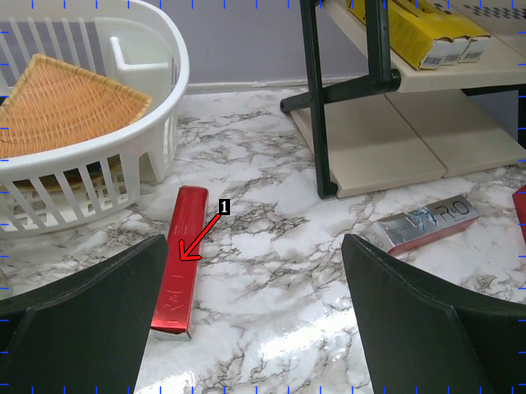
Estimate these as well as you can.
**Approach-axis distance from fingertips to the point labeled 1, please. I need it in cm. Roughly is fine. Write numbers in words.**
eleven centimetres

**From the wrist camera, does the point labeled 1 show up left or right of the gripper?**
left

